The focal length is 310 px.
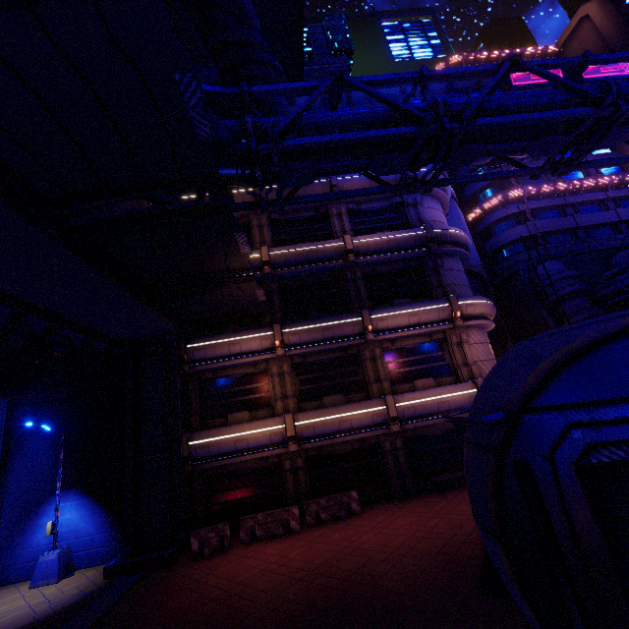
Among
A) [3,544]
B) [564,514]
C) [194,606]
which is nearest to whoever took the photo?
[564,514]

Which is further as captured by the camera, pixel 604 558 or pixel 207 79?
pixel 207 79

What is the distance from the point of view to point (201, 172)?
7.29m

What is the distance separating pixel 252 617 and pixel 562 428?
8.28m

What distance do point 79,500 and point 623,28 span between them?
207 ft

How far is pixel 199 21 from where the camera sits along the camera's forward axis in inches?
795

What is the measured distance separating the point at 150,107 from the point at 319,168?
4.47 meters

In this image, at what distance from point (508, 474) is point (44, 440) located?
740 inches

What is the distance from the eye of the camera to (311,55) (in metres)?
75.1

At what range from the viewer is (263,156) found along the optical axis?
8867 millimetres

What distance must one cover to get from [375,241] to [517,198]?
26066 millimetres

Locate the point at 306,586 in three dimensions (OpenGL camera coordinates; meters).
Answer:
(-0.23, -7.48, -8.66)

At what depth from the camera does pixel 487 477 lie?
590 cm

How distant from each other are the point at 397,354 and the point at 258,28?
26.4m

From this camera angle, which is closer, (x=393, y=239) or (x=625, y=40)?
(x=393, y=239)

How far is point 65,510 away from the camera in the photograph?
45.6 ft

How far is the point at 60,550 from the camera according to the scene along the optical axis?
12820mm

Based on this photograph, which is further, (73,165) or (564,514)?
(73,165)

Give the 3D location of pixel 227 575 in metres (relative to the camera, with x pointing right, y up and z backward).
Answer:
(-2.82, -8.47, -10.20)

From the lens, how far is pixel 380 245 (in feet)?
60.8

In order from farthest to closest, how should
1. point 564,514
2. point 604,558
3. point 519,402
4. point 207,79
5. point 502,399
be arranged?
point 207,79 → point 502,399 → point 519,402 → point 564,514 → point 604,558

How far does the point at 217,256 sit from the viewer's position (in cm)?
1087

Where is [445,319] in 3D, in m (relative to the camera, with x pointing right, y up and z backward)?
(7.33, -0.30, -17.56)
